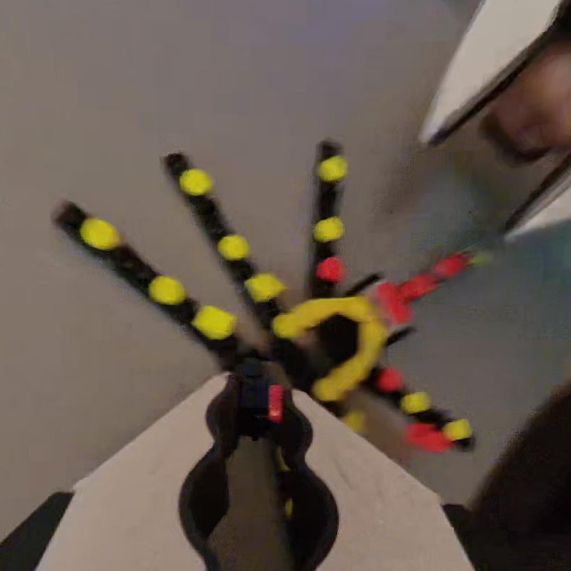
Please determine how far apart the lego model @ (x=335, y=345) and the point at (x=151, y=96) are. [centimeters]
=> About 10.8 cm
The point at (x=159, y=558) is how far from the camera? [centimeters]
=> About 7.6 cm
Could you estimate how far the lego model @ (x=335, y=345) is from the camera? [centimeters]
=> About 19.0 cm
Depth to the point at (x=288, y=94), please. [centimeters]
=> About 26.6 cm
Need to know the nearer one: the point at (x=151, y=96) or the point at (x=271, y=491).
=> The point at (x=271, y=491)
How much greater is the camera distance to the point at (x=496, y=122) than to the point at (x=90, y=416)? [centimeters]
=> About 10.9 cm
